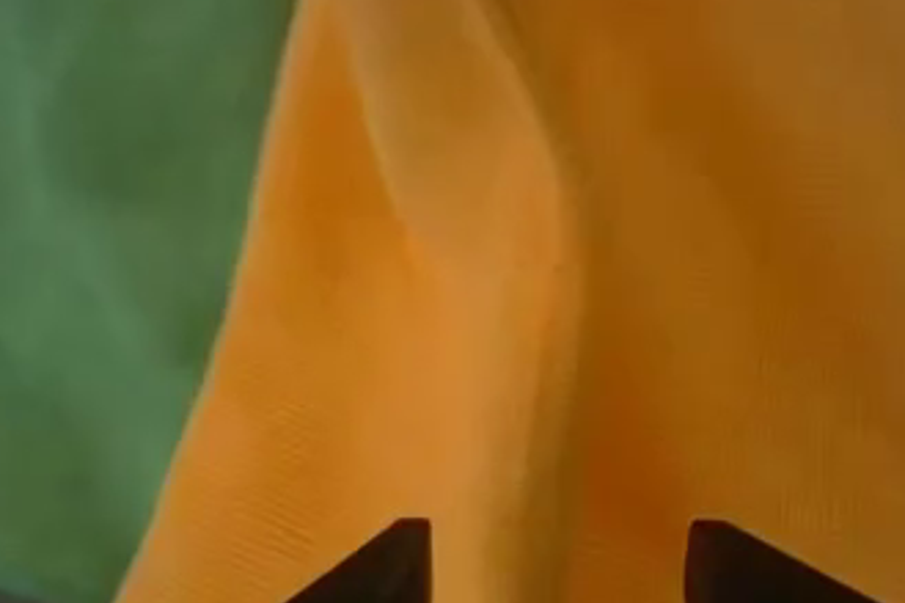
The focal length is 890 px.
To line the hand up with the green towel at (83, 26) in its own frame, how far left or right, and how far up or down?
It's 9.5 cm left and 6.8 cm up in the gripper's frame.
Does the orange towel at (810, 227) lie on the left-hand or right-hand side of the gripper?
The answer is right.
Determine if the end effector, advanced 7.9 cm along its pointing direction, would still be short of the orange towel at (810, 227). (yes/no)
no
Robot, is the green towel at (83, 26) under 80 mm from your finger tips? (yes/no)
no
